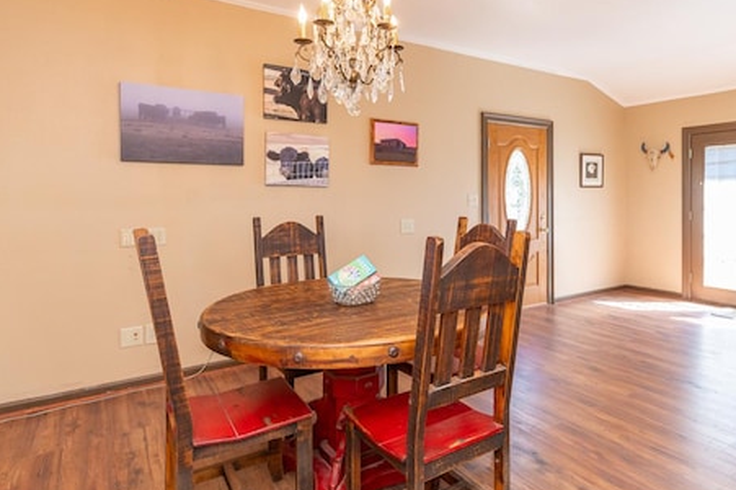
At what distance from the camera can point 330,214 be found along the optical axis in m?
3.85

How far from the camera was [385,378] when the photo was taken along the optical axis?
2.78 m

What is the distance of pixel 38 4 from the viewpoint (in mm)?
2920

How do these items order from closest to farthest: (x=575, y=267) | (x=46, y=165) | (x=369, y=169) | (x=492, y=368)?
(x=492, y=368)
(x=46, y=165)
(x=369, y=169)
(x=575, y=267)

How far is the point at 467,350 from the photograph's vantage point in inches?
60.5

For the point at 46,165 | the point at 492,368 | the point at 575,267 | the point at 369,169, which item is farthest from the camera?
the point at 575,267

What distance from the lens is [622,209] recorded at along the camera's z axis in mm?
5810

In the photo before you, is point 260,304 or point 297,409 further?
point 260,304

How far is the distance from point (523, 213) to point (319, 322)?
3.61 meters

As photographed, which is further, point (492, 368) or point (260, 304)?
point (260, 304)

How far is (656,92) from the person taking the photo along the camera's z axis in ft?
17.0

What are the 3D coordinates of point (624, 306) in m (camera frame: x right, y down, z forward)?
(2.78, 0.66, 5.02)

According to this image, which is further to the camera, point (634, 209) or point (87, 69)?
point (634, 209)

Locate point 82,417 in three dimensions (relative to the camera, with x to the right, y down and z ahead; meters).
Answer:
(-1.54, 0.93, 2.98)

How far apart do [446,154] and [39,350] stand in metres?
3.22

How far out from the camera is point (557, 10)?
132 inches

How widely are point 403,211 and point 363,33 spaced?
212cm

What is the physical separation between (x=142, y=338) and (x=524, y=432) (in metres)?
2.40

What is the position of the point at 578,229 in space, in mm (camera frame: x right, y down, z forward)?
(2462, -182, 5392)

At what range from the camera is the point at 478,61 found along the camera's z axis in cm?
447

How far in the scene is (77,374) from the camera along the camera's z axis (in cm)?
322

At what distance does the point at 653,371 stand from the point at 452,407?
2196 mm

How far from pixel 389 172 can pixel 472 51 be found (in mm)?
1484
